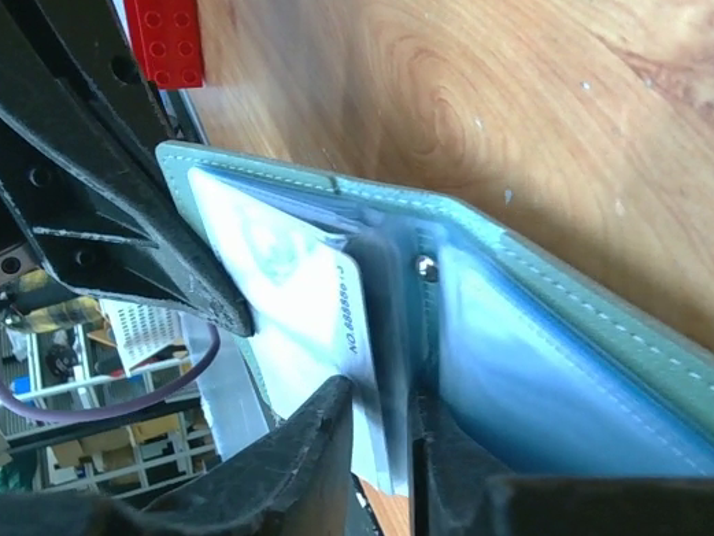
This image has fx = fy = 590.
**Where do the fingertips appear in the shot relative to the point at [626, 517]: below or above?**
Above.

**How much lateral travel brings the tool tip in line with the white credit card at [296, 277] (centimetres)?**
1.8 centimetres to the left.

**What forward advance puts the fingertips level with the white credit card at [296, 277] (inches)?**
About 0.5 inches.

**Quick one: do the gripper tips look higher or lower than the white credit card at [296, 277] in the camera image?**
Lower.

